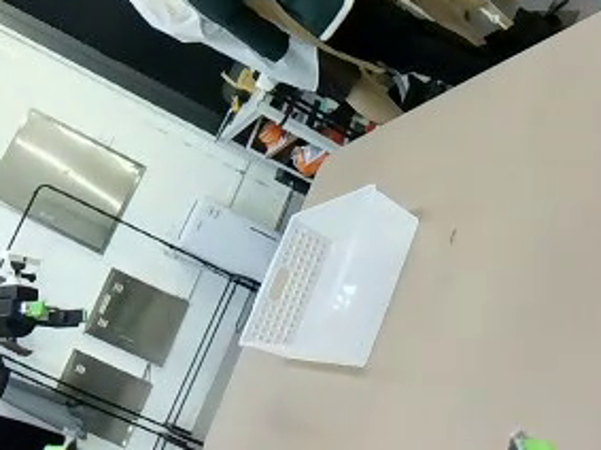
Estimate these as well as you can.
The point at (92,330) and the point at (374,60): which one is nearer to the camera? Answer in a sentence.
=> The point at (374,60) is the nearer one.
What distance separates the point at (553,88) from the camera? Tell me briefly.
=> Close to 2.5 ft.
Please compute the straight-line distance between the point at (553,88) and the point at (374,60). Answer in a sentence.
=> I'd say 5.2 ft.
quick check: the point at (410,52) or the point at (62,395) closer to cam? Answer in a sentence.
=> The point at (410,52) is in front.
